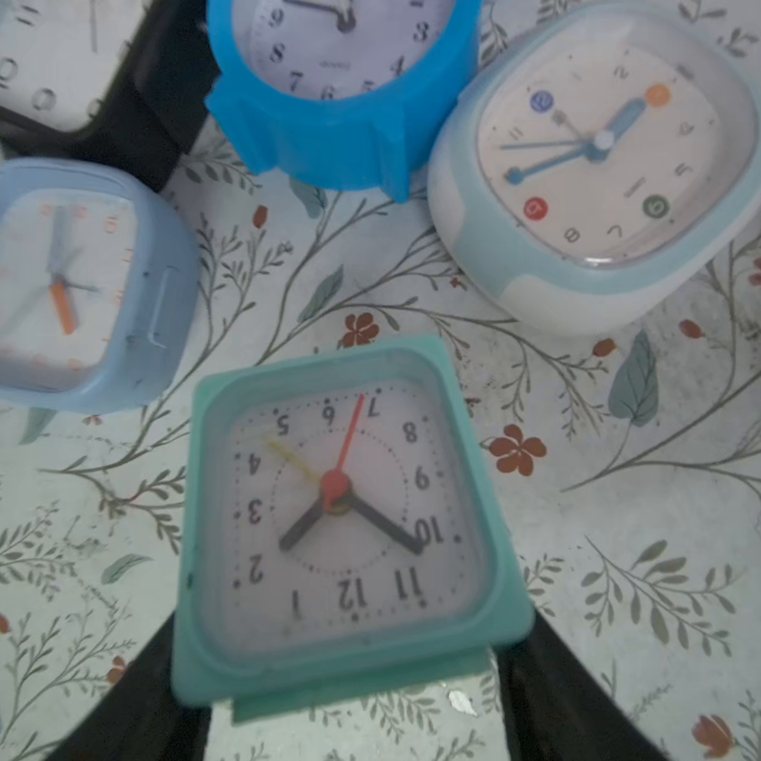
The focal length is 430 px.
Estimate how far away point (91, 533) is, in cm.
18.6
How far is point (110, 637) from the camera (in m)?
0.178
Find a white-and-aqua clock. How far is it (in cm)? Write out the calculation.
Pixel: (605, 156)
Edge pixels: (503, 56), (693, 272)
Apparent size = sqrt((693 - 503)^2 + (272 - 56)^2) = 288 px
Real size: about 9.2 cm
Distance = focal length * real size / apparent size = 430 * 9.2 / 288 = 13.7 cm
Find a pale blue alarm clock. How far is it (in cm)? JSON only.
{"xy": [68, 286], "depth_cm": 17.2}
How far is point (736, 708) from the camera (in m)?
0.142
